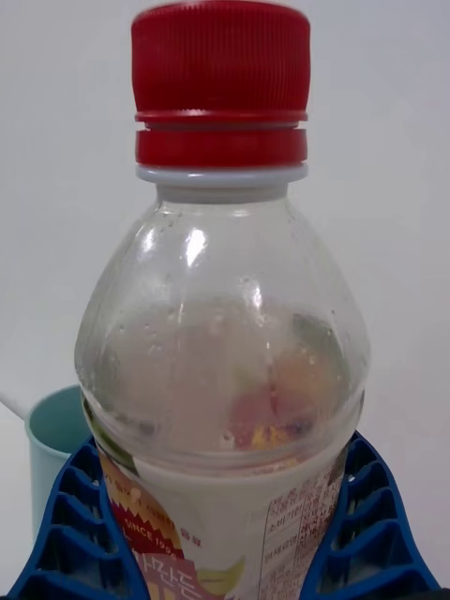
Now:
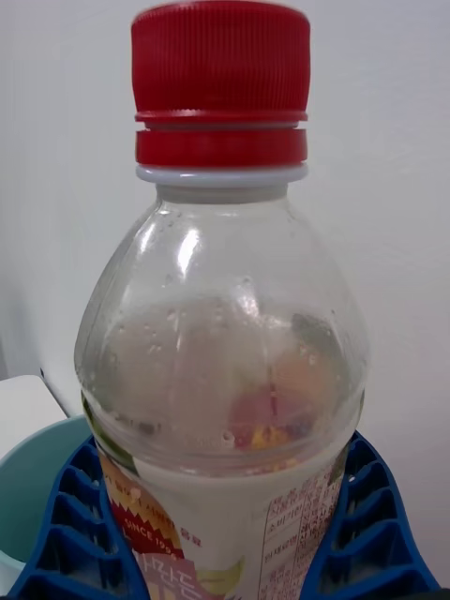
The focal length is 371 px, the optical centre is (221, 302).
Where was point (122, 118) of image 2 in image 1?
[111, 161]
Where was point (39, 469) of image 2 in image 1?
[53, 420]
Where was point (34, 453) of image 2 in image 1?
[50, 407]
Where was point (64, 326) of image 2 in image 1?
[22, 330]
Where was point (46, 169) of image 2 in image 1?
[15, 189]
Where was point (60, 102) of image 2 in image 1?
[41, 138]
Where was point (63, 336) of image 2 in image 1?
[19, 339]
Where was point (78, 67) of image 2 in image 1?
[66, 116]
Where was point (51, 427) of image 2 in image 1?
[60, 390]
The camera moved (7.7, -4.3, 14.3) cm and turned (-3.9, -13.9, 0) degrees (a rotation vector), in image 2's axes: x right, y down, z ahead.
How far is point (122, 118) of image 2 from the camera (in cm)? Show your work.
Match in image 1: (111, 161)
Lens distortion: small
With the camera's turn undone = (111, 161) rotated by (3.9, 13.9, 0) degrees = (202, 138)
Disparity in x = 202 - 122 = 80 px
Pixels from centre = 202 - 221 = -19 px
Depth = (focal length * move right - pixels from centre * move ahead) / disparity = (371 * 7.7 - (-19) * 14.3) / 80 = (2856.7 - (-271.7)) / 80 = 3128.4 / 80 = 39.1 cm
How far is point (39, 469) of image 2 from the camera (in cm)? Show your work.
Match in image 1: (53, 420)
Lens distortion: small
With the camera's turn undone = (53, 420) rotated by (3.9, 13.9, 0) degrees = (154, 385)
Disparity in x = 154 - 39 = 115 px
Pixels from centre = 154 - 221 = -67 px
Depth = (focal length * move right - pixels from centre * move ahead) / disparity = (371 * 7.7 - (-67) * 14.3) / 115 = (2856.7 - (-958.1)) / 115 = 3814.8 / 115 = 33.2 cm
